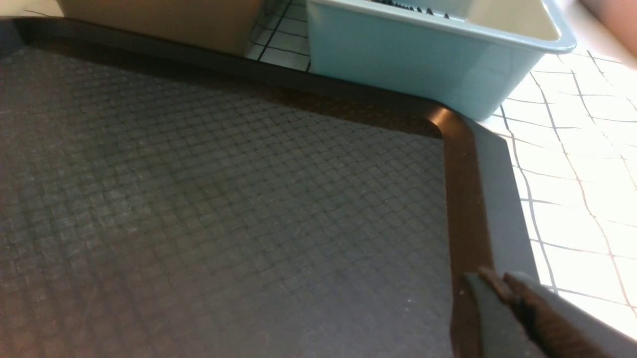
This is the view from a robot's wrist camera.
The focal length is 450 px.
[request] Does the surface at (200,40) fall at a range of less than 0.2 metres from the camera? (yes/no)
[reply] No
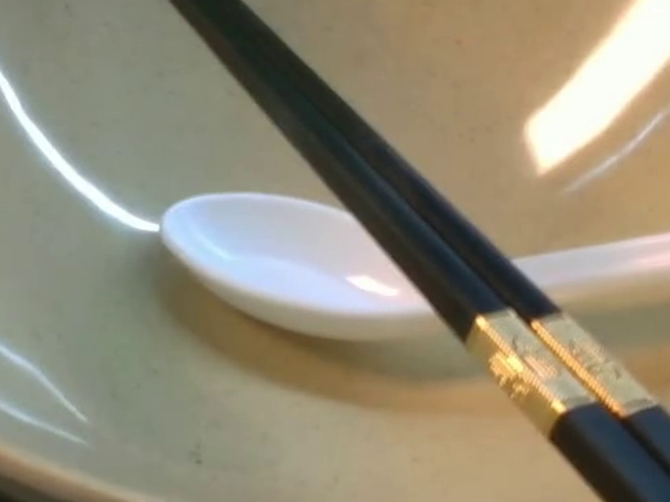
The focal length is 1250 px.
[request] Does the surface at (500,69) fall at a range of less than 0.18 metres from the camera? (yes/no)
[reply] No
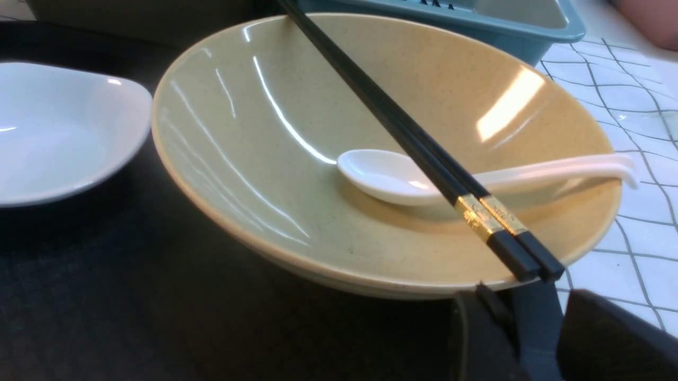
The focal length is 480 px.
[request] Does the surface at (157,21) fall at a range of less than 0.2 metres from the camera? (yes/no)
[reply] No
